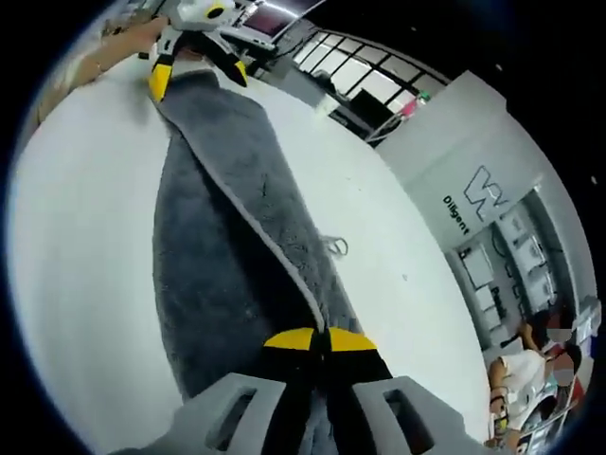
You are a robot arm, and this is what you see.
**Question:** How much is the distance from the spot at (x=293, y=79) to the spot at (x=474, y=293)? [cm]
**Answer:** Approximately 322.8 cm.

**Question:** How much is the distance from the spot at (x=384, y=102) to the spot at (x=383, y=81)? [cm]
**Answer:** Approximately 58.5 cm.

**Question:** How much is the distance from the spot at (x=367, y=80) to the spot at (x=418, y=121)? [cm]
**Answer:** Approximately 207.5 cm.

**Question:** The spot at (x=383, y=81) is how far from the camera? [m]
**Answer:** Roughly 2.971 m.

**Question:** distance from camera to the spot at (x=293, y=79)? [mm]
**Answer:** It's roughly 1963 mm from the lens.

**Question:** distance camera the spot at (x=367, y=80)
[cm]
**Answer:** 318.3 cm or so.

